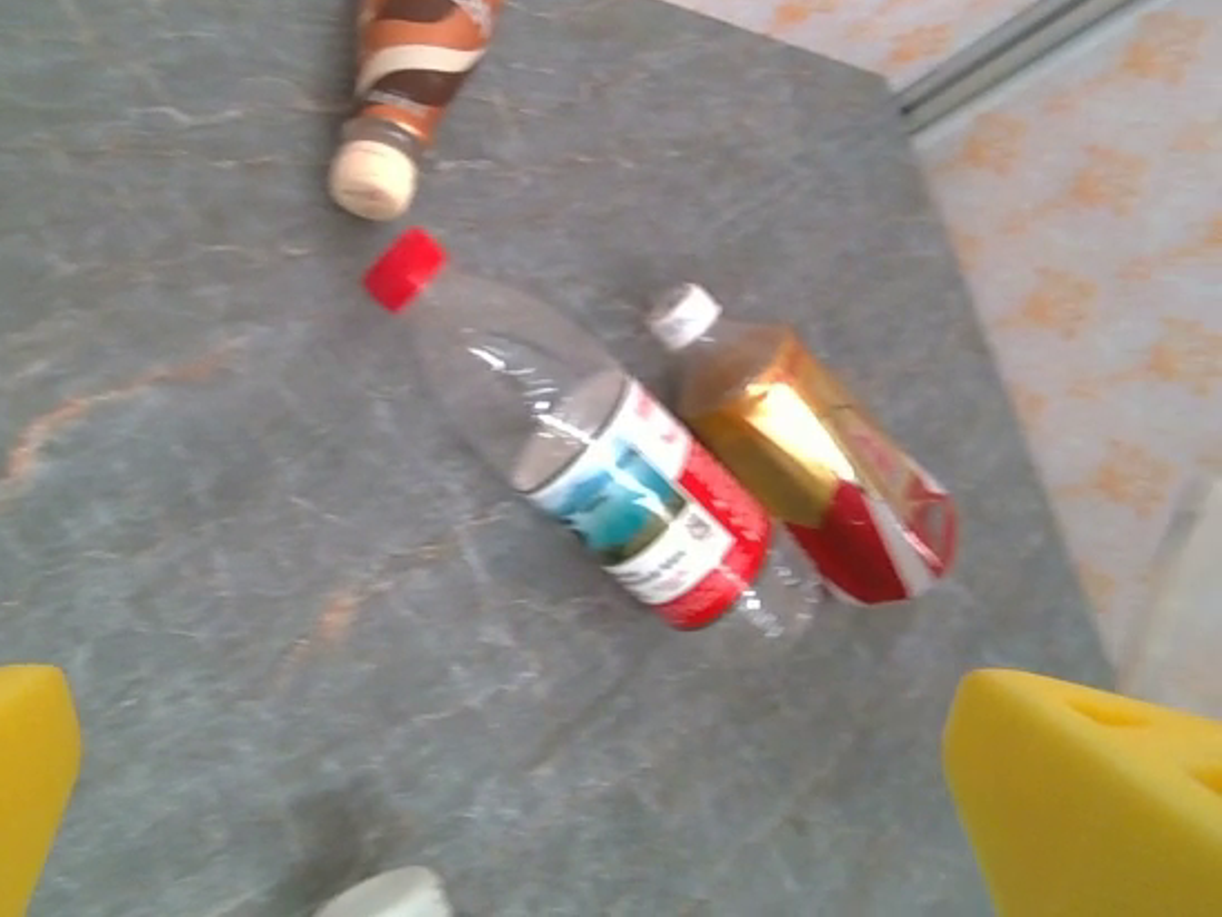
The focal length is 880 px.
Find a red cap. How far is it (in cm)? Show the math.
Pixel: (415, 257)
Opposite edges: (375, 300), (435, 240)
Size in the image = sqrt((435 - 375)^2 + (300 - 240)^2) = 85 px
Actual size ≈ 3.1 cm
Depth = focal length * actual size / size in the image = 880 * 3.1 / 85 = 32.1 cm
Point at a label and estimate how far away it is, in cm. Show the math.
Pixel: (645, 498)
Opposite edges: (609, 570), (713, 459)
Size in the image = sqrt((713 - 609)^2 + (570 - 459)^2) = 152 px
Actual size ≈ 6.0 cm
Depth = focal length * actual size / size in the image = 880 * 6.0 / 152 = 34.7 cm
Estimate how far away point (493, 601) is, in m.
0.34
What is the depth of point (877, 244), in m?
0.61
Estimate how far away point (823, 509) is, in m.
0.41
